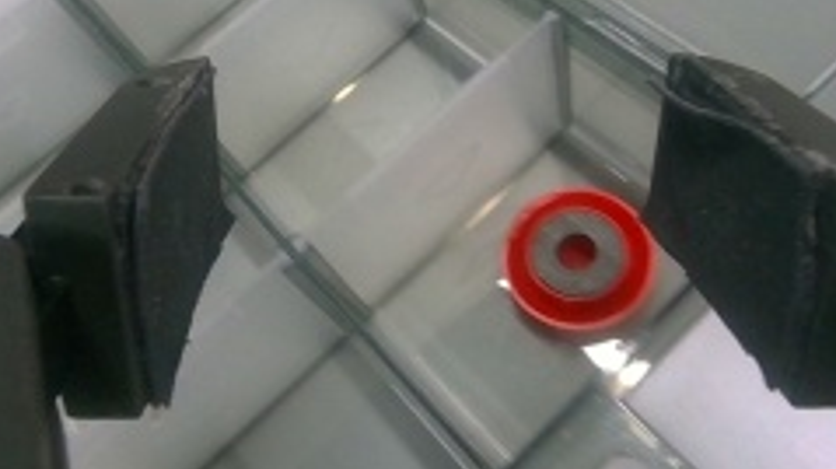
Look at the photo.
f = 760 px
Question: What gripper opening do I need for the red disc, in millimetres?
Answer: Just about 27mm.

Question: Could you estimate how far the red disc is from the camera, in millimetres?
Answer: Close to 151mm.

